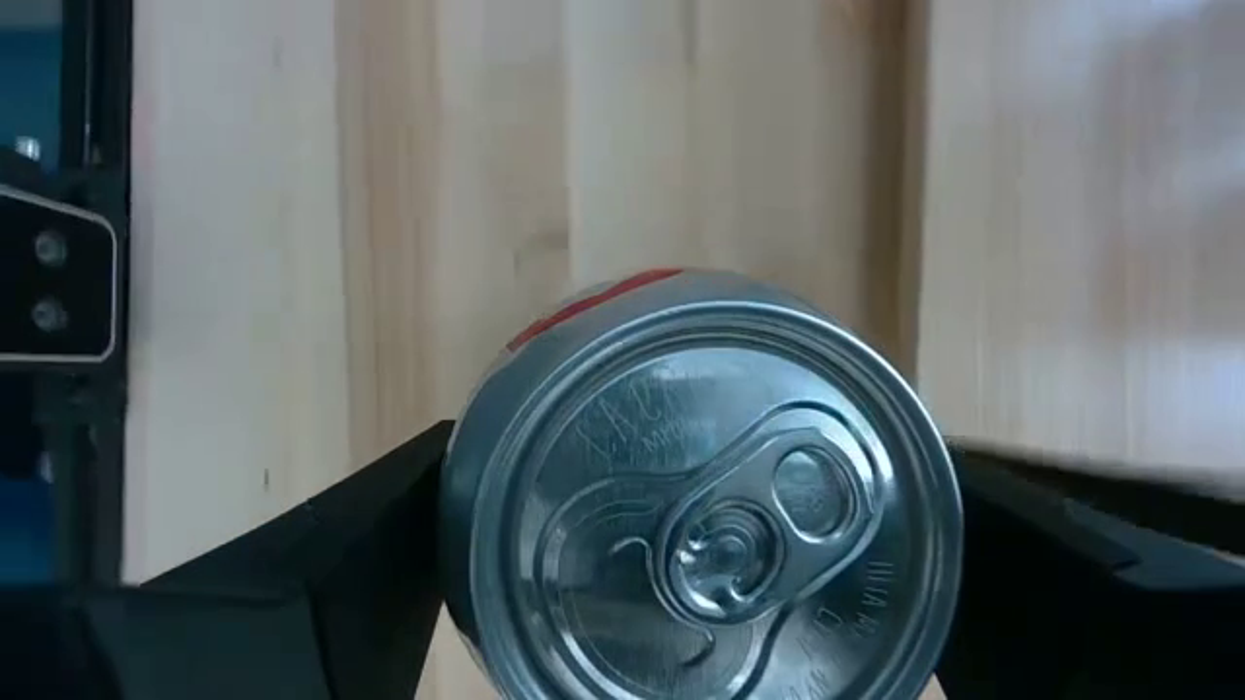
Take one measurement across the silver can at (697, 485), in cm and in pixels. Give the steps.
Physical size ~ 6.4 cm
Edges: (442, 485), (956, 485)
Size in the image = 956 - 442 = 514 px
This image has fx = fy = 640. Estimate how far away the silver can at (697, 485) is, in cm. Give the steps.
Distance from the camera = focal length * physical size / size in the image = 640 * 6.4 / 514 = 8.0 cm
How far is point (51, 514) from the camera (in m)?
0.193
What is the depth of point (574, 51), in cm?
21.8
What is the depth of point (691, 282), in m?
0.082
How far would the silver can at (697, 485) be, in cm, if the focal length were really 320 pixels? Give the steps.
Distance from the camera = focal length * physical size / size in the image = 320 * 6.4 / 514 = 4.0 cm
